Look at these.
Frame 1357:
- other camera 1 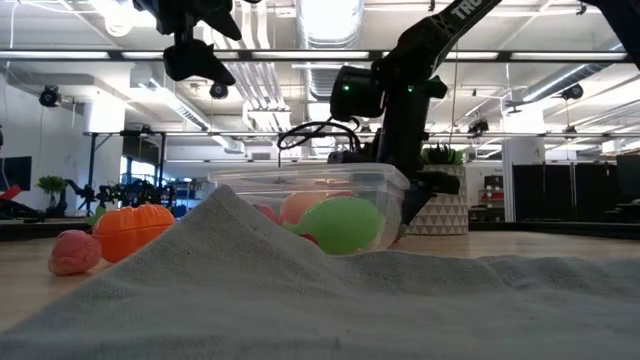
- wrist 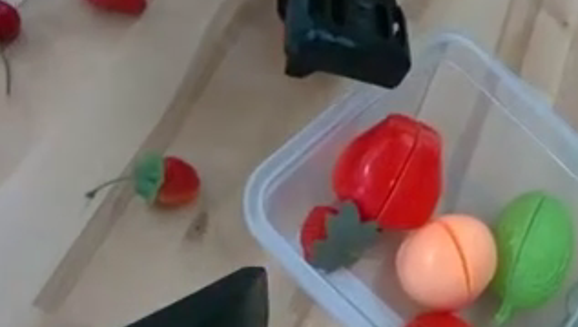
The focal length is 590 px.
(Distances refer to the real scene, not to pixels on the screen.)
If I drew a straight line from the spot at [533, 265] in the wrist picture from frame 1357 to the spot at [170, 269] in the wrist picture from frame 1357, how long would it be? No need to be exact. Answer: 19 centimetres
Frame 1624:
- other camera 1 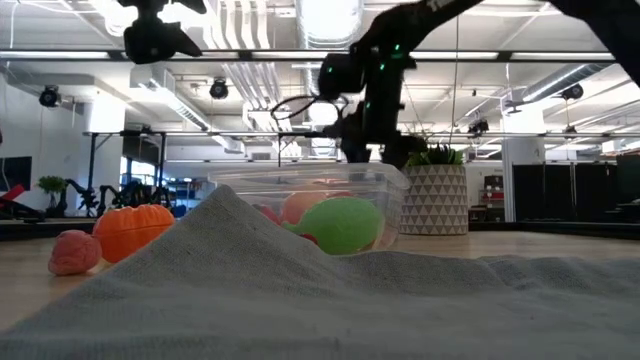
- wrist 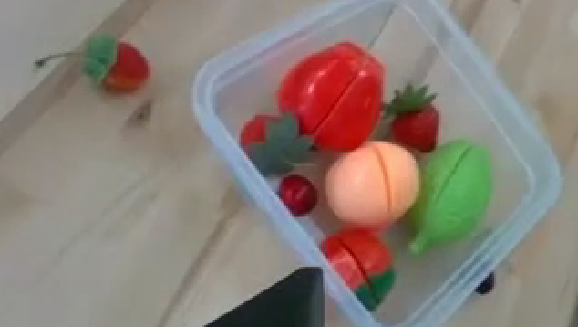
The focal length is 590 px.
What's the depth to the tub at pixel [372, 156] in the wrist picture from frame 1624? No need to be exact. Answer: Maybe 32 centimetres.
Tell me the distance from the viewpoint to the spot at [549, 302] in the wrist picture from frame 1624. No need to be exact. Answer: 38 centimetres, roughly.
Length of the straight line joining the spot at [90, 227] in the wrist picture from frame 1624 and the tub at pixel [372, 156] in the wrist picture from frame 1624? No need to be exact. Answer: It comes to 15 centimetres.
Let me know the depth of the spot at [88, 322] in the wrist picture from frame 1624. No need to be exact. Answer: It's 30 centimetres away.
